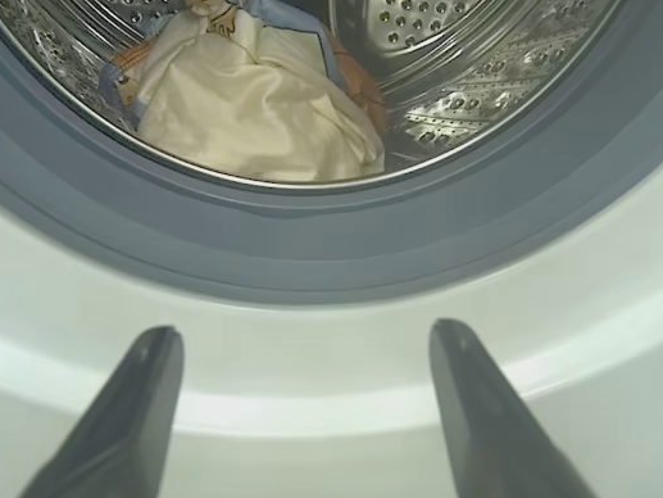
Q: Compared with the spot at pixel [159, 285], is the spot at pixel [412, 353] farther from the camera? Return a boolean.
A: True
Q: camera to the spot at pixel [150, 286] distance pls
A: 26 cm
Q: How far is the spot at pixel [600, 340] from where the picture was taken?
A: 30 cm
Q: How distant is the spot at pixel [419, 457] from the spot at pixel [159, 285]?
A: 17 cm
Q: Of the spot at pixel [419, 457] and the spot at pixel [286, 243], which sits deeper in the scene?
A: The spot at pixel [419, 457]
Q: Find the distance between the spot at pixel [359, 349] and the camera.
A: 30 cm
